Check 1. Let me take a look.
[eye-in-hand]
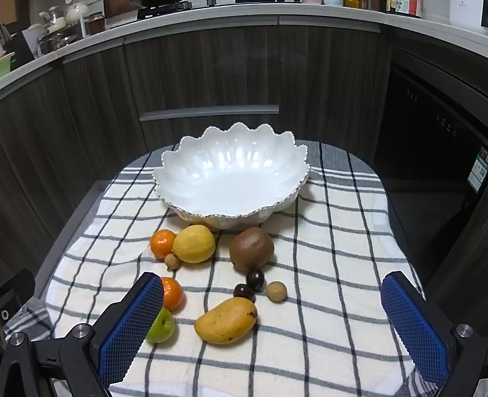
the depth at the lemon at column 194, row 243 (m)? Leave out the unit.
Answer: 0.362
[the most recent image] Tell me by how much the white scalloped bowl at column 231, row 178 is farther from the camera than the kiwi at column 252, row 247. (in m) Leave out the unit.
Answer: 0.184
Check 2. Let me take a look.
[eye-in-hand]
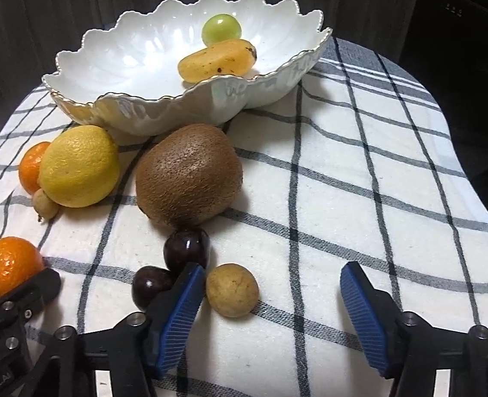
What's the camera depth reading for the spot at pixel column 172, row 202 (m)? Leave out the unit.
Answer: 0.130
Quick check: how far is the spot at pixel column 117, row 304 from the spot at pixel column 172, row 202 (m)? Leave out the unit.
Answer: 0.067
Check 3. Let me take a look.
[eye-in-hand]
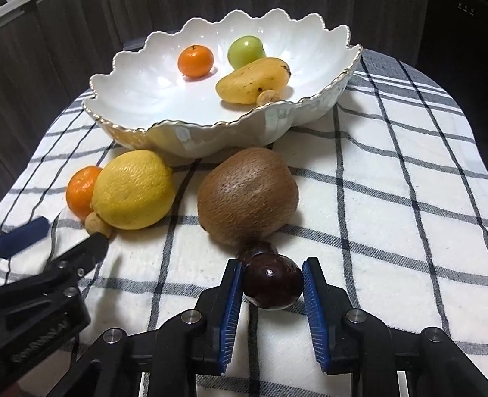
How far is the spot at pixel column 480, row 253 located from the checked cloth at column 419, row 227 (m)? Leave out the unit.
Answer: 0.056
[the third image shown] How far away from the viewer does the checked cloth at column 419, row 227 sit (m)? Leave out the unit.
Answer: 0.157
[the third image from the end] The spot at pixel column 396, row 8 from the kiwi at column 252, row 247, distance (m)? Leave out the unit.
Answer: 0.988
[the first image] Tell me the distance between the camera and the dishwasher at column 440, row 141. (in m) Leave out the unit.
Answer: 0.497
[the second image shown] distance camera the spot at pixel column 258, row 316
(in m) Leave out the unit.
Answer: 0.125
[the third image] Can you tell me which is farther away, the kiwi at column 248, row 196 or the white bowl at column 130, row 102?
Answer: white bowl
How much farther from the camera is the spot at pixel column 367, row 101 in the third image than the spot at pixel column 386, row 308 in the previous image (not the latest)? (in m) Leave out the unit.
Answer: 0.180
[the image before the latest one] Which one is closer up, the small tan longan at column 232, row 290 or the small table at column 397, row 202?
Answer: small tan longan
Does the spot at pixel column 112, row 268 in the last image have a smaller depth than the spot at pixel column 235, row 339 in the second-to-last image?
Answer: no
